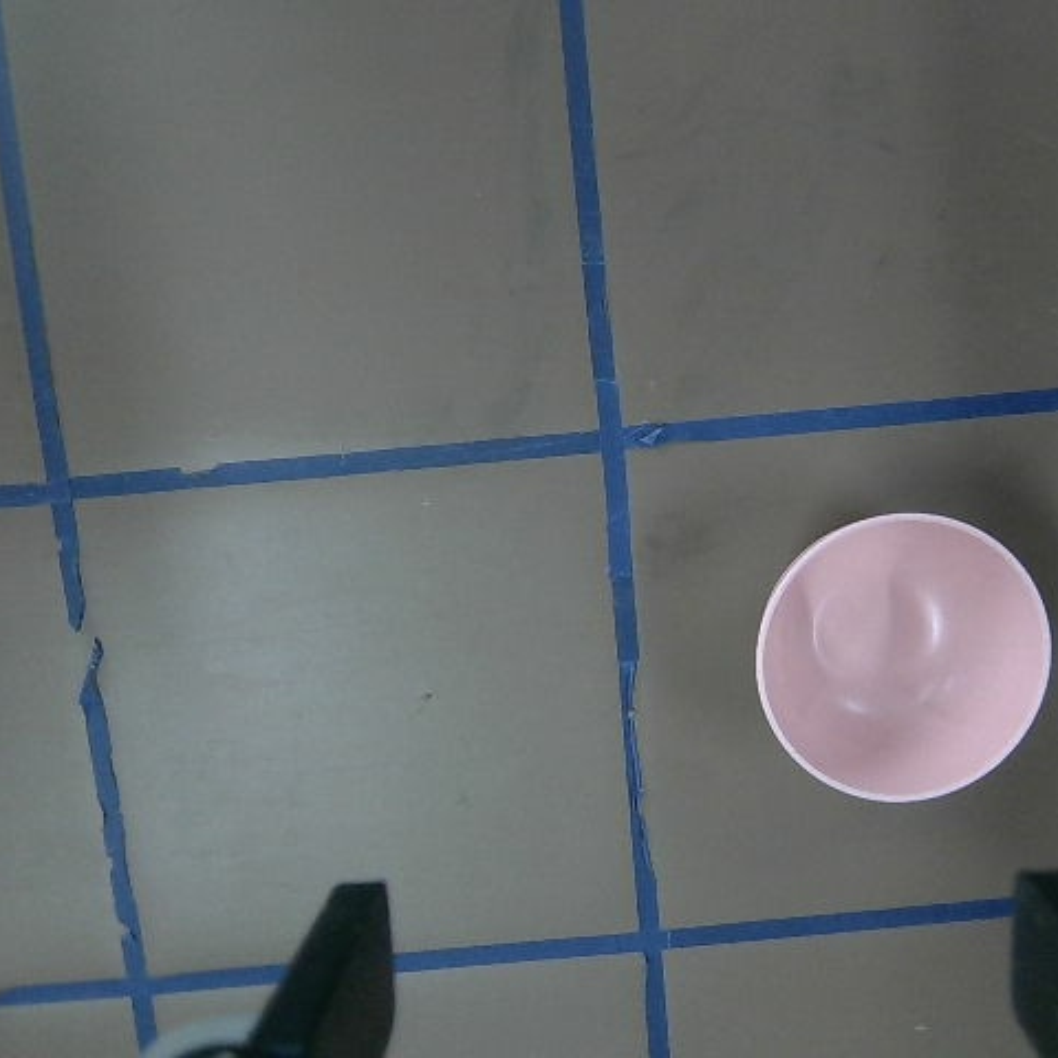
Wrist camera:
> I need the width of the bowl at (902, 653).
Approx. 0.119 m.
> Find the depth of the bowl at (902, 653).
Approx. 0.468 m.
